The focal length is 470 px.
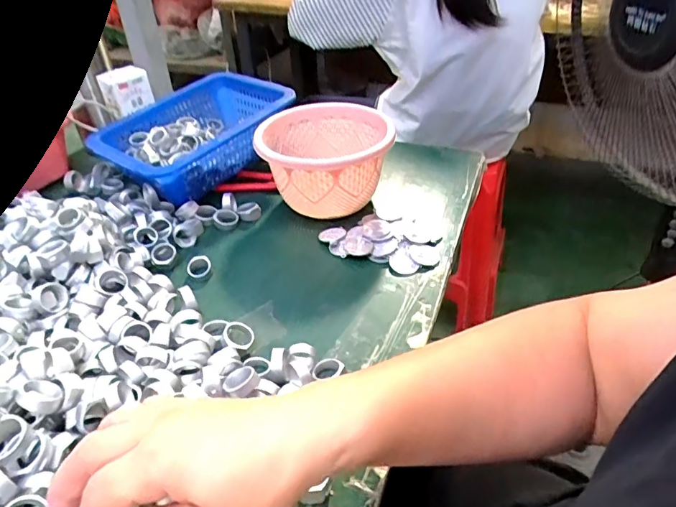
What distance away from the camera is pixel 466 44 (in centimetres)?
80.6

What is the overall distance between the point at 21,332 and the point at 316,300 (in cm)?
24.0

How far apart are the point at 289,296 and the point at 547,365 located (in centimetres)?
23.3

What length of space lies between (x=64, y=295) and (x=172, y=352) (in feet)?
0.410

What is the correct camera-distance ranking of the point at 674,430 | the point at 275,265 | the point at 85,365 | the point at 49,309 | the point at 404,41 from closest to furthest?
the point at 674,430, the point at 85,365, the point at 49,309, the point at 275,265, the point at 404,41

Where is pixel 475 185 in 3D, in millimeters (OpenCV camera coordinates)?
(165, -81, 567)

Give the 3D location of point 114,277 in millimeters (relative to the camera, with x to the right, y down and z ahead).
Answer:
(-200, 22, 424)

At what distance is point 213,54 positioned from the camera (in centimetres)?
166.1

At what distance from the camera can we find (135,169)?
1.607ft

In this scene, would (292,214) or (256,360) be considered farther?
(292,214)

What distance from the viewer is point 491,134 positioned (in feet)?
3.552

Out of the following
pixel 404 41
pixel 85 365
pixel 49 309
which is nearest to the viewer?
pixel 85 365

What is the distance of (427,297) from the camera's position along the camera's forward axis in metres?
0.428

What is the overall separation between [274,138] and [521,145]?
1.788 meters

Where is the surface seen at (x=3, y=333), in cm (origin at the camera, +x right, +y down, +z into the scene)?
(-26.1, 6.3, 37.0)

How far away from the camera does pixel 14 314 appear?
0.384 metres

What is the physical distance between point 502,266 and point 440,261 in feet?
4.266

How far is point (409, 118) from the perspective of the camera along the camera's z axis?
0.984 m

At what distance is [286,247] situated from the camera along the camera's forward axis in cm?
49.4

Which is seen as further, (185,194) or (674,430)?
(185,194)

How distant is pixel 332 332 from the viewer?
39.8cm

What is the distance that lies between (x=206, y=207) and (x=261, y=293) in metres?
0.145

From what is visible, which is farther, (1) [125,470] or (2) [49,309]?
(2) [49,309]
